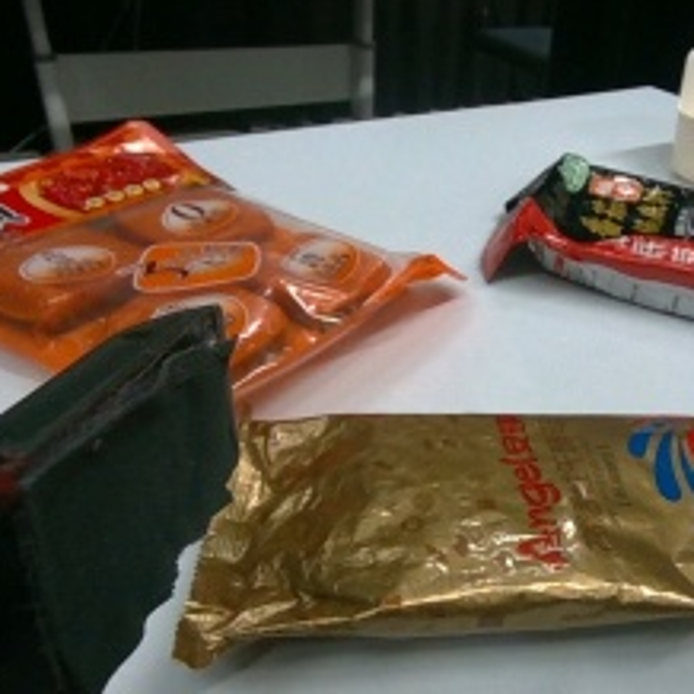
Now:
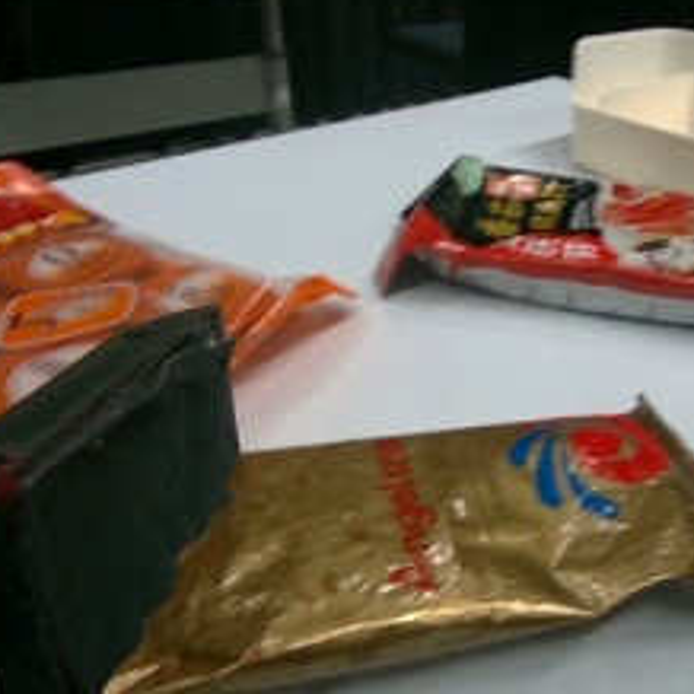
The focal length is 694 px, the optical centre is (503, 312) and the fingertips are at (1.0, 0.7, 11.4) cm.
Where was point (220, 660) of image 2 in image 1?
[358, 604]
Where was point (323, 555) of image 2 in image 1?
[452, 518]
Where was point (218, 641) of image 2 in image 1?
[353, 586]
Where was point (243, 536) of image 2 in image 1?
[375, 491]
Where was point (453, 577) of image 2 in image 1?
[579, 555]
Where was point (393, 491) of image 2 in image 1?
[516, 466]
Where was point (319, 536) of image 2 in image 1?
[449, 500]
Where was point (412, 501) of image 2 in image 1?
[536, 477]
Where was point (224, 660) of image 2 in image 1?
[362, 604]
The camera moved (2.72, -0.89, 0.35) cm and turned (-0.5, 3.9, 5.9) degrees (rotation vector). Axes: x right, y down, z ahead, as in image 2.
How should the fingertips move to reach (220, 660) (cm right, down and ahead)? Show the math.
Same point in image 1: (358, 604)
Lens distortion: small
Corrected for the turn = (358, 604) rotated by (0.5, -3.9, -5.9) degrees = (340, 617)
Shift in x = 340 - 220 = 120 px
Pixels from centre = 340 - 503 = -163 px
Depth = (focal length · move right - pixels from centre · move ahead) / shift = (694 · 2.72 - (-163) · 0.35) / 120 = (1887.68 - (-57.05)) / 120 = 1944.73 / 120 = 16.2 cm
Right of the camera = (x - centre x) · depth / focal length = (220 - 503) · 16.2 / 694 = -6.6 cm
Down from the camera = (y - centre y) · depth / focal length = (660 - 312) · 16.2 / 694 = 8.1 cm
Offset = (right, down, depth) - fingertips = (-6.6, 8.1, 16.2) - (1.0, 0.7, 11.4) = (-7.6, 7.4, 4.8) cm
Is that point where the fingertips would close? no
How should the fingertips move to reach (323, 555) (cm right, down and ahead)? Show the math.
Same point in image 1: (452, 518)
Lens distortion: small
Corrected for the turn = (452, 518) rotated by (0.5, -3.9, -5.9) degrees = (426, 519)
Shift in x = 426 - 323 = 103 px
Pixels from centre = 426 - 503 = -77 px
Depth = (focal length · move right - pixels from centre · move ahead) / shift = (694 · 2.72 - (-77) · 0.35) / 103 = (1887.68 - (-26.95)) / 103 = 1914.63 / 103 = 18.6 cm
Right of the camera = (x - centre x) · depth / focal length = (323 - 503) · 18.6 / 694 = -4.8 cm
Down from the camera = (y - centre y) · depth / focal length = (555 - 312) · 18.6 / 694 = 6.5 cm
Offset = (right, down, depth) - fingertips = (-4.8, 6.5, 18.6) - (1.0, 0.7, 11.4) = (-5.8, 5.8, 7.2) cm
Is that point where the fingertips would close? no
